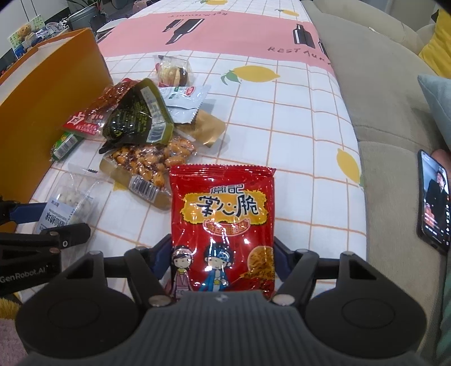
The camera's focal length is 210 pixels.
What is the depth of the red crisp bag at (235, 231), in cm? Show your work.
Actual size ≈ 6.4 cm
Endpoints: (171, 231), (273, 232)
Size in pixels = sqrt((273 - 171)^2 + (232 - 231)^2) = 102 px
Distance = focal length * actual size / size in pixels = 210 * 6.4 / 102 = 13.2 cm
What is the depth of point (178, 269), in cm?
12.0
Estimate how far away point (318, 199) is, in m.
0.182
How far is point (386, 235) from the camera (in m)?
0.169
